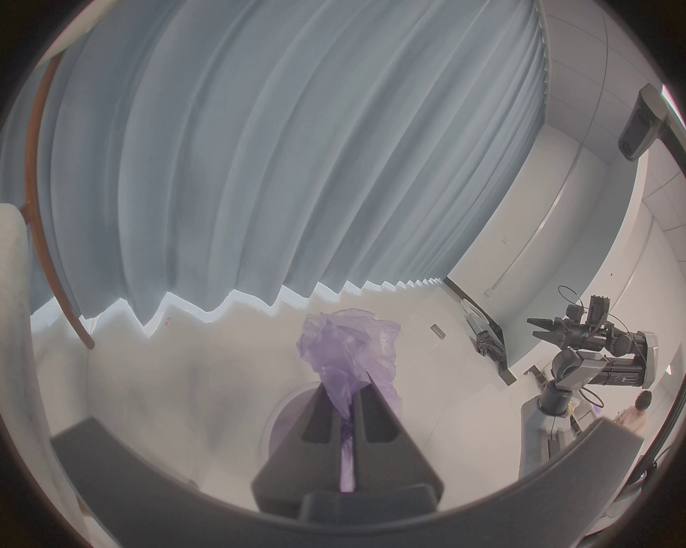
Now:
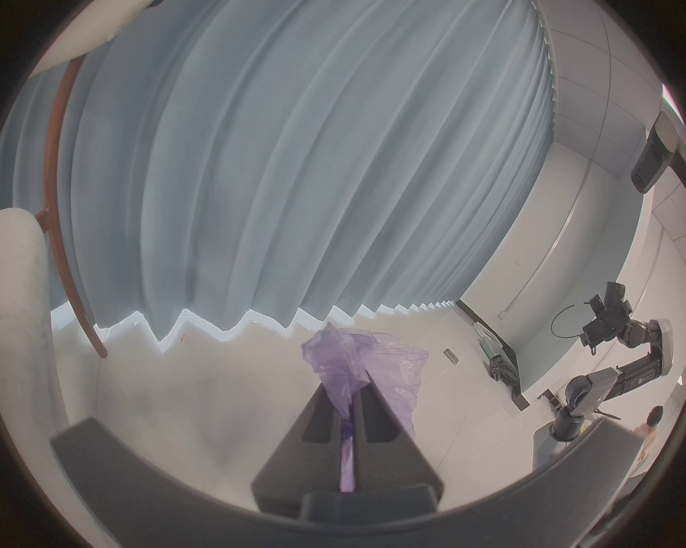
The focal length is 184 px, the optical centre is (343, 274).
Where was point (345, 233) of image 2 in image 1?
[327, 207]
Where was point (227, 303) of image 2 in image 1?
[208, 282]
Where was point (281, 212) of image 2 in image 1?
[259, 187]
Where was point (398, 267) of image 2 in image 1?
[383, 242]
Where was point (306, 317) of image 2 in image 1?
[290, 295]
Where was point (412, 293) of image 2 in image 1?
[399, 269]
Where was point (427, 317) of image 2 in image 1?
[415, 294]
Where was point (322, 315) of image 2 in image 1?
[307, 292]
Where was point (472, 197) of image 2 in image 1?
[459, 173]
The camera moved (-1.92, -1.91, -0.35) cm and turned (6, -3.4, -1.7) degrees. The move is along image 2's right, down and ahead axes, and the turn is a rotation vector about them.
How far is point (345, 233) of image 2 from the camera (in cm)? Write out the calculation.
In image 1: (327, 207)
Lens distortion: small
With the camera's turn undone = (327, 207) rotated by (-6, 3.4, 1.7) degrees = (340, 228)
Shift in x = 340 − 345 = -5 px, too small to triangulate
Depth by eye ≈ 58.5 cm
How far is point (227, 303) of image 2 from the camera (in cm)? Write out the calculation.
In image 1: (208, 282)
Lens distortion: too large to triangulate
Depth by eye ≈ 41.8 cm
